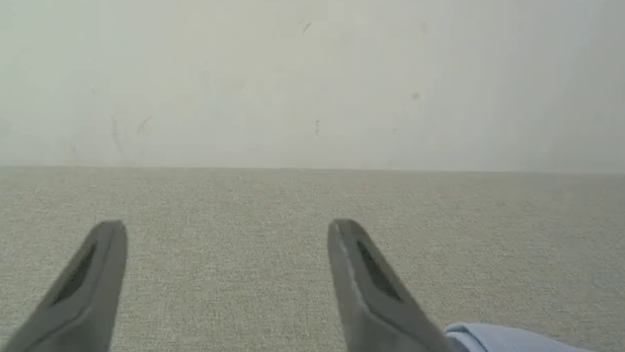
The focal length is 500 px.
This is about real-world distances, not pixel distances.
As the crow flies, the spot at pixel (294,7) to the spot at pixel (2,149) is 408 millimeters.
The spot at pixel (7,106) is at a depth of 568 millimeters.
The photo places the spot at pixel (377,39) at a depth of 626 millimeters.
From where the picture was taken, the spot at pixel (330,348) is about 282 millimeters away.
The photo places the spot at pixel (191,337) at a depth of 278 millimeters.
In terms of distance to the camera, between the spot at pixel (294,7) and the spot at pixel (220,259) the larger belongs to the spot at pixel (294,7).
